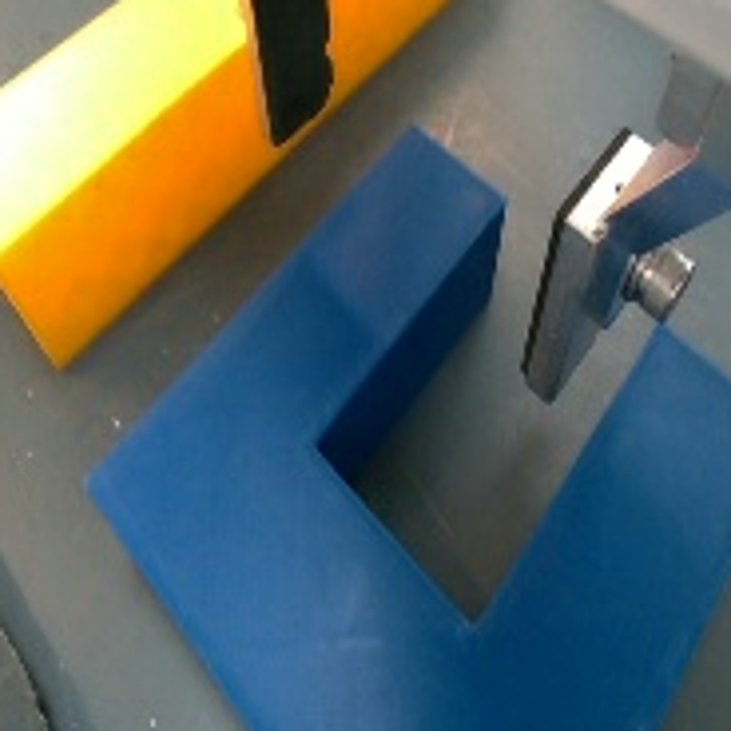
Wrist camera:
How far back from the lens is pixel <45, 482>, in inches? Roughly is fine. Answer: 6 inches or so.
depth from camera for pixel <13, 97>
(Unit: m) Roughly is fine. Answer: That's 0.16 metres.
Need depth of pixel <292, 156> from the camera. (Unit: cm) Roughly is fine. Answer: Looks like 20 centimetres.
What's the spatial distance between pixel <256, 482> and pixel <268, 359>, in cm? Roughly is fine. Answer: About 2 centimetres apart.
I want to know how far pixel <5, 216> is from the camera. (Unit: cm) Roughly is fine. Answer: I'd estimate 14 centimetres.
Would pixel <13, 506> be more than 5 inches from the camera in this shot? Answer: yep
